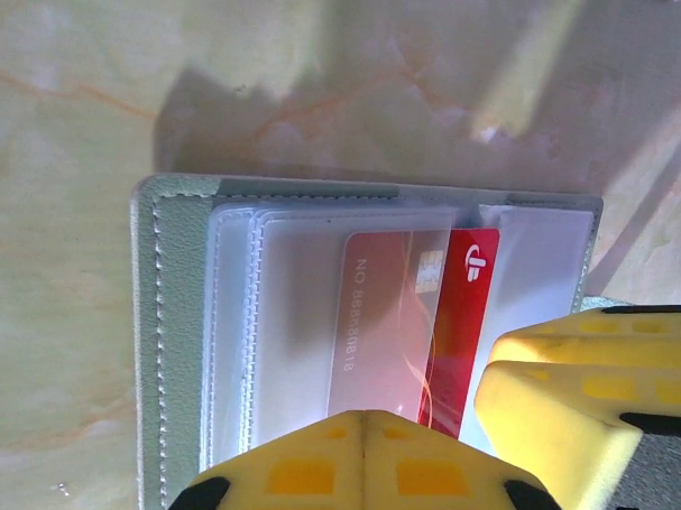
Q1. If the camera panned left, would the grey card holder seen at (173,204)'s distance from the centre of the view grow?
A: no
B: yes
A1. A

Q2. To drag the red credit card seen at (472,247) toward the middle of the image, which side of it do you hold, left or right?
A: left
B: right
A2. A

